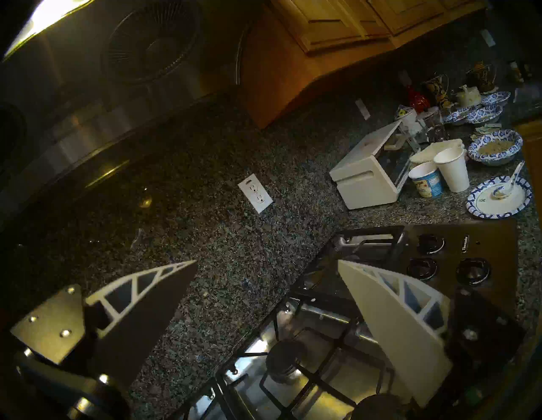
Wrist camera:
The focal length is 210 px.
So how far is the outlet near (x=254, y=193) from the stove near (x=322, y=366)? Give it in m. Answer in JSON.

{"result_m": 0.478}

Distance, the point at (x=180, y=167) to the point at (x=374, y=76)? Give it in m. Answer in JSON.

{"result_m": 1.301}

Is the outlet near (x=254, y=193) more remote from the camera than the stove near (x=322, y=366)? Answer in JSON.

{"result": true}

